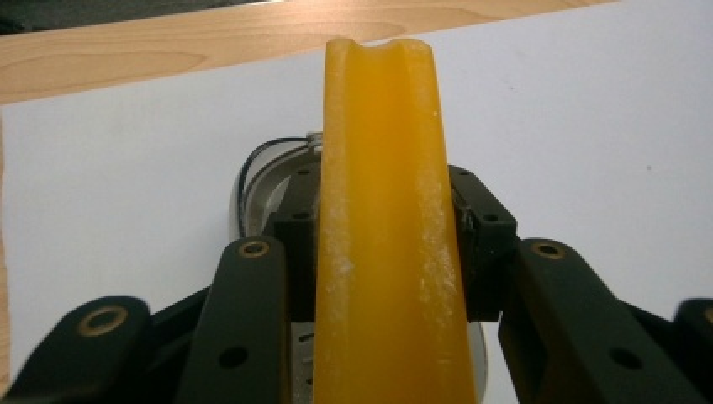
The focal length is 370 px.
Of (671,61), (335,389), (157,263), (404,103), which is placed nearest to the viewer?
(335,389)

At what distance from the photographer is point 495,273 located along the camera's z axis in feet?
0.272

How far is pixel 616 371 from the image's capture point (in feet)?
0.163

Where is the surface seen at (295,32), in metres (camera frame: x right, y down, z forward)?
(-0.042, -0.116, 0.249)

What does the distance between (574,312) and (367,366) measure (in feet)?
0.124

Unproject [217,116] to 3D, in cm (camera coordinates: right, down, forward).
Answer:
(-7.7, -4.7, 20.2)

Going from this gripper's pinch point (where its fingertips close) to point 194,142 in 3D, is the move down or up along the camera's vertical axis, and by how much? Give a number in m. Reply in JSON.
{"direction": "up", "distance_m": 0.028}

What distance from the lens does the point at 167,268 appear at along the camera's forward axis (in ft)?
0.570

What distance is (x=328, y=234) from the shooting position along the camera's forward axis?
80mm

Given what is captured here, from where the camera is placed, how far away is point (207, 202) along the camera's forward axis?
18.7cm

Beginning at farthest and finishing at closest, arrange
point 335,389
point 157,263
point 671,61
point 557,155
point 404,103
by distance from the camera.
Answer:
point 671,61, point 557,155, point 157,263, point 404,103, point 335,389

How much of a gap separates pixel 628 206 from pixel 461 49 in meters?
0.144

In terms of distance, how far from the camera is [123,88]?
0.200m

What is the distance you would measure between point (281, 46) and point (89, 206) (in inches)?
5.86

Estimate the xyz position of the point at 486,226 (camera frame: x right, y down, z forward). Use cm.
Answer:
(2.8, 0.5, 7.8)

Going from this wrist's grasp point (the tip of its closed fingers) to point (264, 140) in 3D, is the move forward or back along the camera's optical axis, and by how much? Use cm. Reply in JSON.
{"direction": "forward", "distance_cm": 9.5}

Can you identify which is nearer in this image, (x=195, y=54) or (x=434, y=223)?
(x=434, y=223)

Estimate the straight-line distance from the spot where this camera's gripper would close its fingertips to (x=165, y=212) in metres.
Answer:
0.125

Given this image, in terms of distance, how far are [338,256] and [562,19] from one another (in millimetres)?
289

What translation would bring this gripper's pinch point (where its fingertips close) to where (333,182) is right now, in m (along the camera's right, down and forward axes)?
(-0.010, 0.000, -0.023)

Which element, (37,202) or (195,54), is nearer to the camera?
(37,202)

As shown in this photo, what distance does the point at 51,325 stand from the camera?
159 millimetres

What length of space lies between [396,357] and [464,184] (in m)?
0.049

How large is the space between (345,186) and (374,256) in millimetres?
18

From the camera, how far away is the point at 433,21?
0.865ft

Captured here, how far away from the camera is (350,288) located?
0.075 meters

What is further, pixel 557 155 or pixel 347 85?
pixel 557 155
